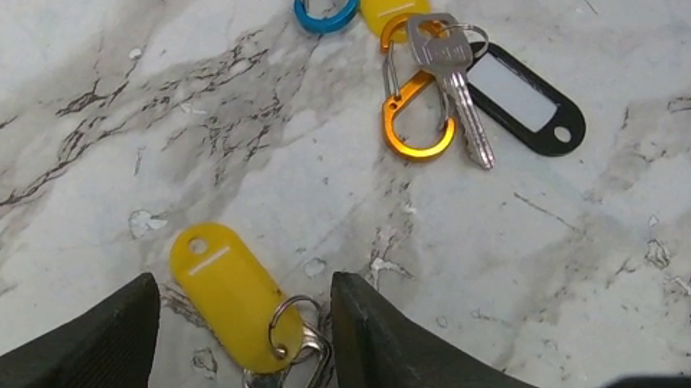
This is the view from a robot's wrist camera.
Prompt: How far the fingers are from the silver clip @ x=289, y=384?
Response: 0.031 m

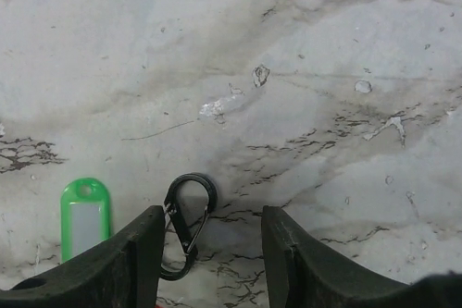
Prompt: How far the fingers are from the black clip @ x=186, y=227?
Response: 0.023 m

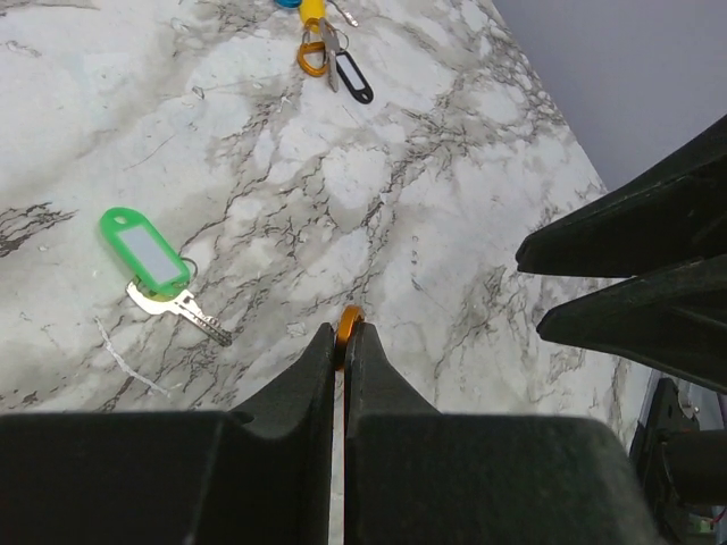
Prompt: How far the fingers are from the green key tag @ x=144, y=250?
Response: 0.110 m

